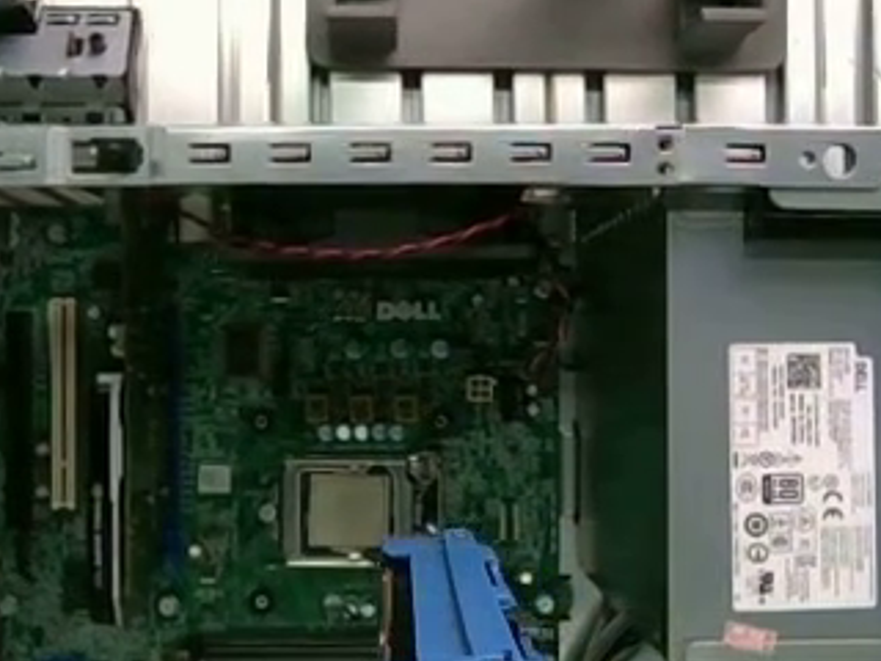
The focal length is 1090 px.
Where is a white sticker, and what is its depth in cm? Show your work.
Position in the image: (799, 397)
Opposite edges: (800, 345), (805, 610)
Span in pixels = sqrt((805 - 800)^2 + (610 - 345)^2) = 265 px
Physical span ≈ 7.7 cm
Distance = focal length * physical span / span in pixels = 1090 * 7.7 / 265 = 31.7 cm
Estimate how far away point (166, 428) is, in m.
0.43
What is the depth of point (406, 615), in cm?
20.0
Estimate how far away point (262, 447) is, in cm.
45.1
